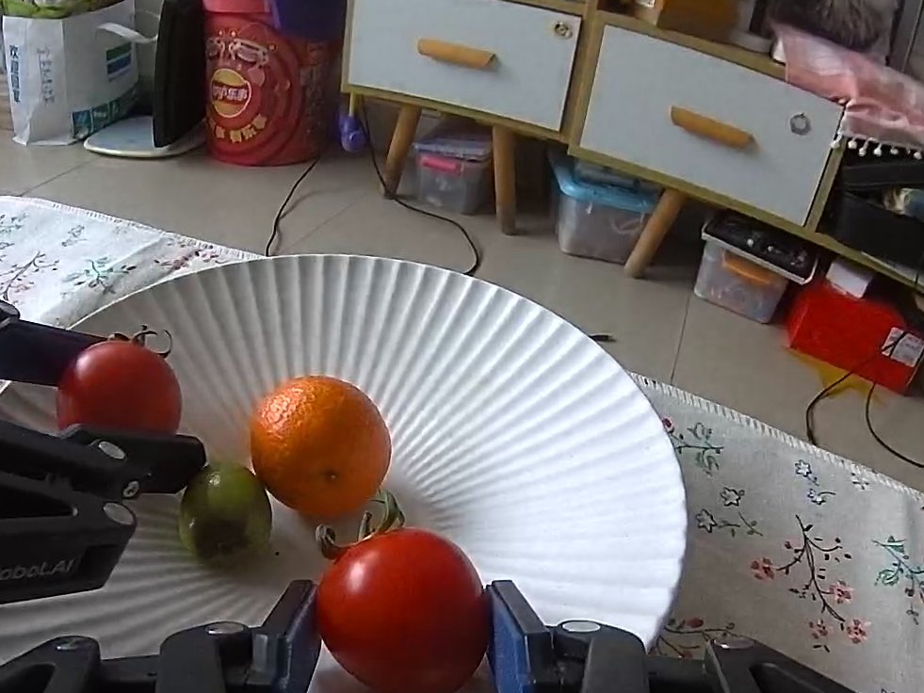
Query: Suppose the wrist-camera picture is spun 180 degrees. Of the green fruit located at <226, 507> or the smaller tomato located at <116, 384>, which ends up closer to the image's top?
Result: The green fruit
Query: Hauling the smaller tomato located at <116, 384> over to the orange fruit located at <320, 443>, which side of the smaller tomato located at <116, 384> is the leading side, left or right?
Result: Right
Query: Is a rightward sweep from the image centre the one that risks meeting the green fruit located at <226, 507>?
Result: No
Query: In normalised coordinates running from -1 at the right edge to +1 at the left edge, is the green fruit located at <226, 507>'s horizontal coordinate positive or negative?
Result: Positive
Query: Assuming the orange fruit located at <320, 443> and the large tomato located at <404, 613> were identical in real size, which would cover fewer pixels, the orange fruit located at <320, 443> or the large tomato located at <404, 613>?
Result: The orange fruit
